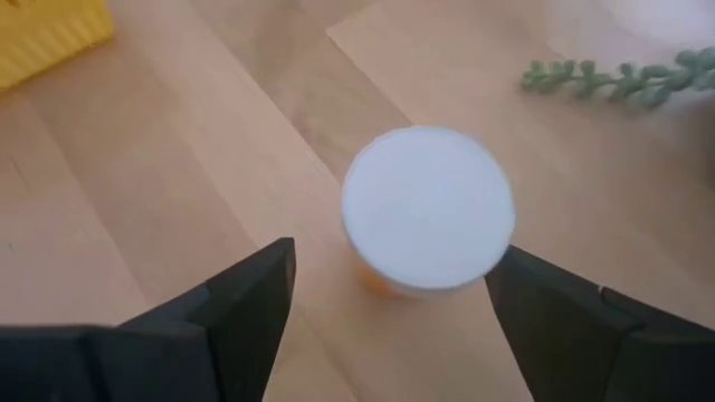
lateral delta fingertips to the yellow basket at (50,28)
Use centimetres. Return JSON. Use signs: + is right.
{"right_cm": -14.7}

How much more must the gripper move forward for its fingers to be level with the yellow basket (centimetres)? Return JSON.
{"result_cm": 7.8}

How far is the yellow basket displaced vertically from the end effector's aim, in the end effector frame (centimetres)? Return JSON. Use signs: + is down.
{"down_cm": -7.1}

